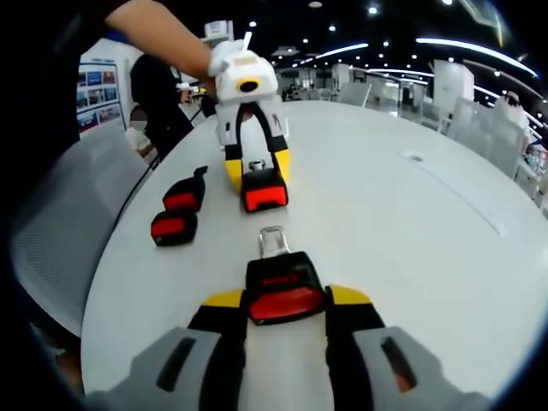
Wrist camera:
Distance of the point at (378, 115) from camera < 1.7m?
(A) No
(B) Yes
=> (B)
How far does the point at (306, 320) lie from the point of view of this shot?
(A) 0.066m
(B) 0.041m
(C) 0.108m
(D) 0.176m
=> (C)
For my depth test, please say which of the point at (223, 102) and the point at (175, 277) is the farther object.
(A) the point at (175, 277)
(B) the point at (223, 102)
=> (B)
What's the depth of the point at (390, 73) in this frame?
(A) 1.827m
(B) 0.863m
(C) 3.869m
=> (C)
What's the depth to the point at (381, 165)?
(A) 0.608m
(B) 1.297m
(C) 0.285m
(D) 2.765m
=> (C)
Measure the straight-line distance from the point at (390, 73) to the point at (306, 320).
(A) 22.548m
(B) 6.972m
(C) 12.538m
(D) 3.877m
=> (B)
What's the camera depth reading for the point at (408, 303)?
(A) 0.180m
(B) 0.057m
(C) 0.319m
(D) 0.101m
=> (D)
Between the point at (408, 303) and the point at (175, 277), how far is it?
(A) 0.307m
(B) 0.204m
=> (B)
